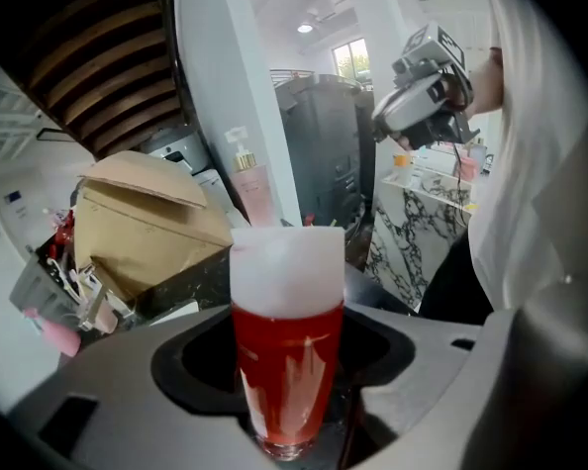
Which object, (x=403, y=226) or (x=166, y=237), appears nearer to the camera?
(x=166, y=237)

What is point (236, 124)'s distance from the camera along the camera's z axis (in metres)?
0.637

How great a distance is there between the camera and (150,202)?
219 mm

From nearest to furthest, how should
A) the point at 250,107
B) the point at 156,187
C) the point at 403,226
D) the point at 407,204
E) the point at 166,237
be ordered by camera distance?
the point at 156,187
the point at 166,237
the point at 250,107
the point at 407,204
the point at 403,226

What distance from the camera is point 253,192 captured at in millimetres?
271

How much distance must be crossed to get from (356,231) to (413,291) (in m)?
0.651

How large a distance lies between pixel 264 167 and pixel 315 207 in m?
0.708

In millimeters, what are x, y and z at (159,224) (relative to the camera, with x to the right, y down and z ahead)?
(-281, -23, 246)

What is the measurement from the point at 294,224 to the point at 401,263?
2.340 feet

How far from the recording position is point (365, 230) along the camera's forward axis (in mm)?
1306

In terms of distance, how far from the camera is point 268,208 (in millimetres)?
302

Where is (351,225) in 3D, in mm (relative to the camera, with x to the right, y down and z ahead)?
(487, -83, 1214)

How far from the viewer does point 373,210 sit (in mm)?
1341

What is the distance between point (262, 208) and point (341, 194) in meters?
0.814

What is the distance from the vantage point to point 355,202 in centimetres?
117.7

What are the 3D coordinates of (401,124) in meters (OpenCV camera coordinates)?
(0.114, -0.115, 0.116)

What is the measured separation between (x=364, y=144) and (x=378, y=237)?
2.674 ft

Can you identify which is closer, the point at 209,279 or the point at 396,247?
the point at 209,279

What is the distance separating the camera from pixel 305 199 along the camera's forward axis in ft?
3.077

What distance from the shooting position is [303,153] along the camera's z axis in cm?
75.9

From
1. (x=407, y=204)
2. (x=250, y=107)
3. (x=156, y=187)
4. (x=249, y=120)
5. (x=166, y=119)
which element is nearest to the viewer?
(x=156, y=187)

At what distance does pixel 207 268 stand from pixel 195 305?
10.0 cm

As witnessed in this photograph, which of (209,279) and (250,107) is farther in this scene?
(250,107)
